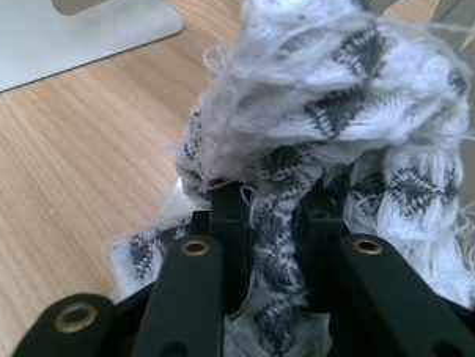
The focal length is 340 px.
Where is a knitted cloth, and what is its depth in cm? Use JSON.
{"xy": [331, 109], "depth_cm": 7.5}
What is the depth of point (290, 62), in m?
0.070
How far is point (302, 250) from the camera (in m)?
0.079
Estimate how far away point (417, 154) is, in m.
0.084
